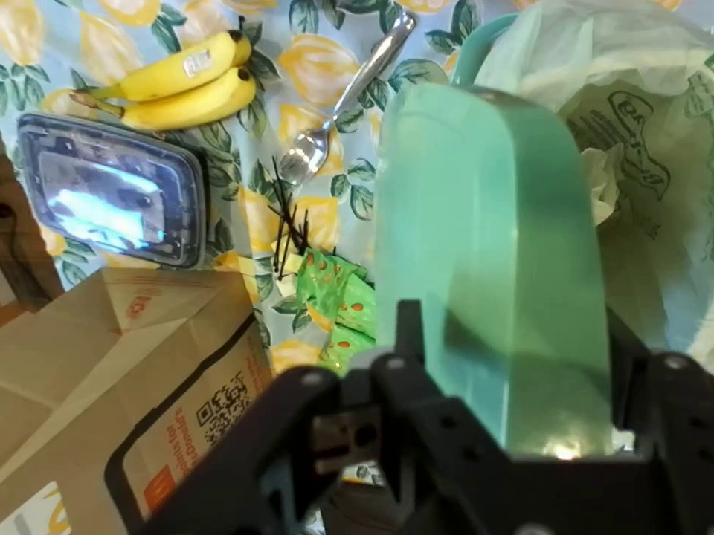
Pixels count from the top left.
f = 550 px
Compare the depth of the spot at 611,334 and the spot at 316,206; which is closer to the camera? The spot at 611,334
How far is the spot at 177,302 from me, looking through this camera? 646 mm
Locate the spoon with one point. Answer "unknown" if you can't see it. 342,104
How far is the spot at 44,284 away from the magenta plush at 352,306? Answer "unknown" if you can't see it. unknown
